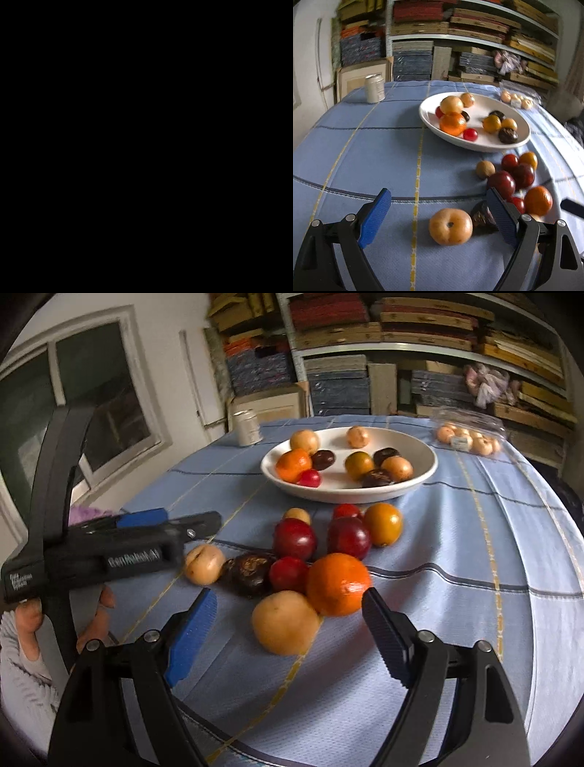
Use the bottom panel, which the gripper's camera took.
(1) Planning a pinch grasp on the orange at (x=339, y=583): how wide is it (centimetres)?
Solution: 4.5 centimetres
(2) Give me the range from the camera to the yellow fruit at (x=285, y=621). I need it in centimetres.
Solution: 13.2 centimetres
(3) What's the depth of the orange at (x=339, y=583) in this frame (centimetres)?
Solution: 13.5 centimetres
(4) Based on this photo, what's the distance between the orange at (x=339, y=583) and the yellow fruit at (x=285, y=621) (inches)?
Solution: 1.6 inches
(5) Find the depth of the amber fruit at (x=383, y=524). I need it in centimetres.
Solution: 17.9 centimetres
